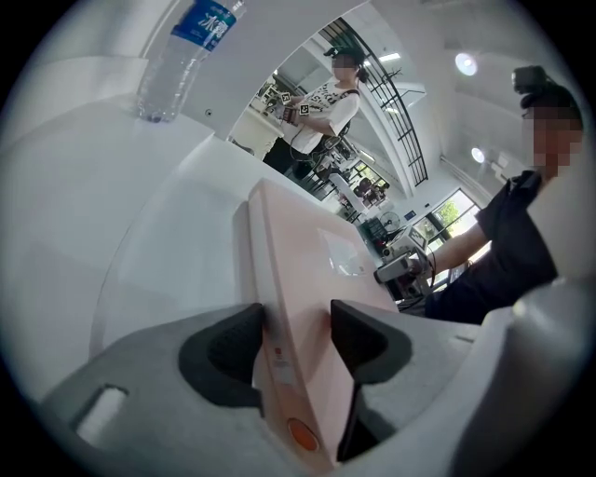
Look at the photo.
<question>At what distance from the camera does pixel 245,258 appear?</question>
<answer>5.3 inches</answer>
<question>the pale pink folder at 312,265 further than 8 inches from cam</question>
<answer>no</answer>
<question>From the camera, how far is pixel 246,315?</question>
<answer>2.7 inches</answer>
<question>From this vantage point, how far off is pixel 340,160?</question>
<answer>151.7 inches</answer>
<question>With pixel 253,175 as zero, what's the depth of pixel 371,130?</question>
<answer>123.9 inches</answer>
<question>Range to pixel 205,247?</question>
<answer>4.4 inches</answer>
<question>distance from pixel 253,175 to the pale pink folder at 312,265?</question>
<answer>8.2 inches</answer>
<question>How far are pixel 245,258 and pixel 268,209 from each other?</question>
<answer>2.2 inches</answer>
